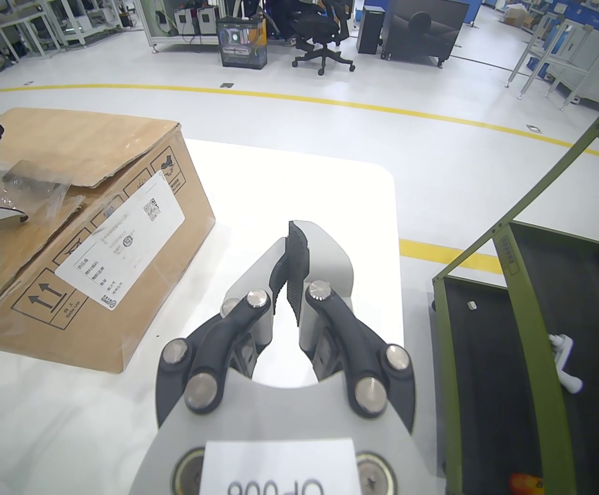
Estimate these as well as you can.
What's the spatial distance between the point at (x=447, y=37) and the point at (x=347, y=220)?
(a) 327.5 cm
(b) 605.1 cm
=> a
What's the camera depth reading for the point at (x=79, y=304)?
(a) 11.1 cm
(b) 29.1 cm
(c) 18.0 cm
=> c
closest to cam between the point at (x=191, y=279) and the point at (x=447, y=37)?
(a) the point at (x=447, y=37)
(b) the point at (x=191, y=279)
=> b
camera to the point at (x=170, y=349) distance pls
(a) 6.9 cm
(b) 2.2 cm
(c) 3.2 cm
(d) 4.7 cm
=> a
